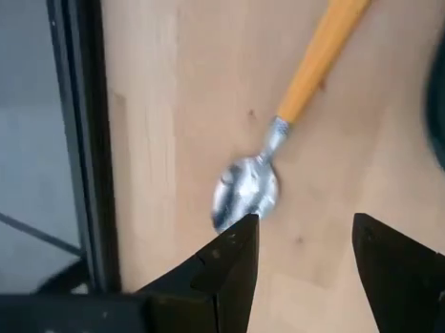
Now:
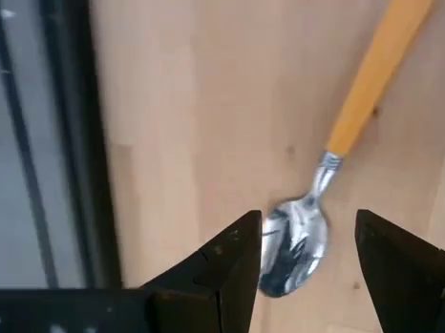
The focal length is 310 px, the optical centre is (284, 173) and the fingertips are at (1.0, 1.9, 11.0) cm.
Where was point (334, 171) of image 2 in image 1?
[284, 134]
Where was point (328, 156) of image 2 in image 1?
[280, 121]
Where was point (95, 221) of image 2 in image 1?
[93, 169]
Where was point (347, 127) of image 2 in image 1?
[293, 97]
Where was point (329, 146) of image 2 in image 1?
[280, 114]
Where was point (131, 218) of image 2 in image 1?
[124, 161]
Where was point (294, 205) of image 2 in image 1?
[249, 161]
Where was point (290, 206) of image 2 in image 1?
[245, 162]
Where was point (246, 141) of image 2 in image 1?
[215, 102]
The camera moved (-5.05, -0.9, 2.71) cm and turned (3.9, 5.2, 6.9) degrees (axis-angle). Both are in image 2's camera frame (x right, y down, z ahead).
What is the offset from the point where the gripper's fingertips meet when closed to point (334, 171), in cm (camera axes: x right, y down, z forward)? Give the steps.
In image 1: (284, 134)
Lens distortion: small
Without the rotation = (284, 134) rotated by (-3.9, -5.2, -6.9) degrees = (253, 157)
Disparity in x = 253 - 334 = -81 px
Pixels from centre = 253 - 284 = -31 px
Depth = (focal length · move right - pixels from centre · move ahead) / disparity = (310 · (-5.05) - (-31) · 2.71) / (-81) = (-1565.5 - (-84.01)) / (-81) = -1481.49 / (-81) = 18.3 cm
Right of the camera = (x - centre x) · depth / focal length = (334 - 284) · 18.3 / 310 = 3.0 cm
Down from the camera = (y - centre y) · depth / focal length = (171 - 173) · 18.3 / 310 = -0.1 cm
Offset = (right, down, depth) - fingertips = (3.0, -0.1, 18.3) - (1.0, 1.9, 11.0) = (2.0, -2.0, 7.3) cm
Between the fingers? no
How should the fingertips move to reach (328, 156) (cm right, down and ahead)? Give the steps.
In image 1: (280, 121)
Lens distortion: small
Without the rotation = (280, 121) rotated by (-3.9, -5.2, -6.9) degrees = (247, 145)
Disparity in x = 247 - 328 = -81 px
Pixels from centre = 247 - 284 = -37 px
Depth = (focal length · move right - pixels from centre · move ahead) / disparity = (310 · (-5.05) - (-37) · 2.71) / (-81) = (-1565.5 - (-100.27)) / (-81) = -1465.23 / (-81) = 18.1 cm
Right of the camera = (x - centre x) · depth / focal length = (328 - 284) · 18.1 / 310 = 2.6 cm
Down from the camera = (y - centre y) · depth / focal length = (156 - 173) · 18.1 / 310 = -1.0 cm
Offset = (right, down, depth) - fingertips = (2.6, -1.0, 18.1) - (1.0, 1.9, 11.0) = (1.6, -2.9, 7.1) cm
Between the fingers? no
